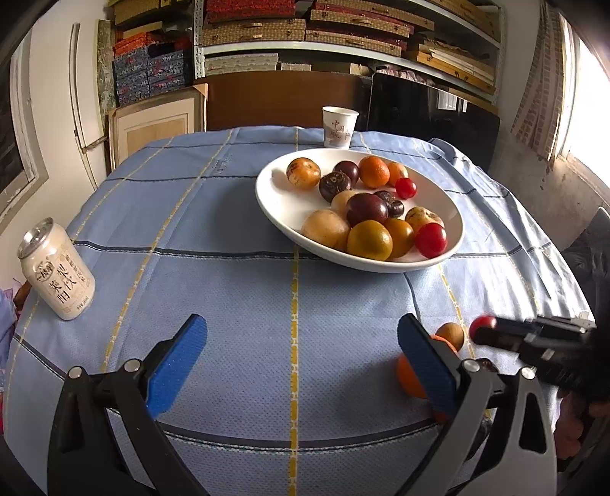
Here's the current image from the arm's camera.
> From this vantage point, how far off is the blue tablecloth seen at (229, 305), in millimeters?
182 millimeters.
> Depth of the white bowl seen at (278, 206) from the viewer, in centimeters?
26.0 centimeters.
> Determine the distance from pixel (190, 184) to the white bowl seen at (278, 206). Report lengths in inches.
6.5 inches.
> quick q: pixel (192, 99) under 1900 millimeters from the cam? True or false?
True.
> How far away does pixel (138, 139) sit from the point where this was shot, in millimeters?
967 millimeters.
